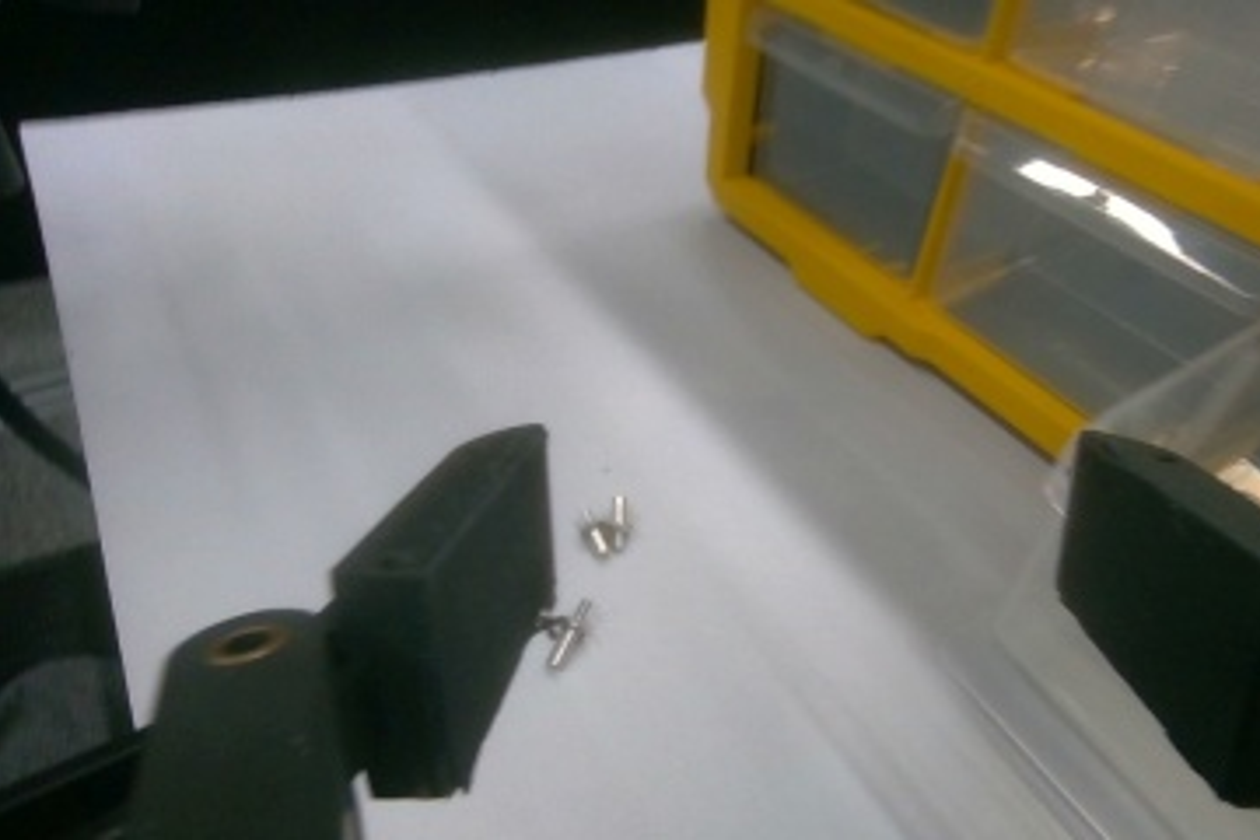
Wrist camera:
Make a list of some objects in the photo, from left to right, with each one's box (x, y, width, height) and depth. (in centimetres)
small silver screw: [539, 598, 53, 74]; 21.9 cm
clear plastic drawer: [752, 14, 207, 262]; 32.4 cm

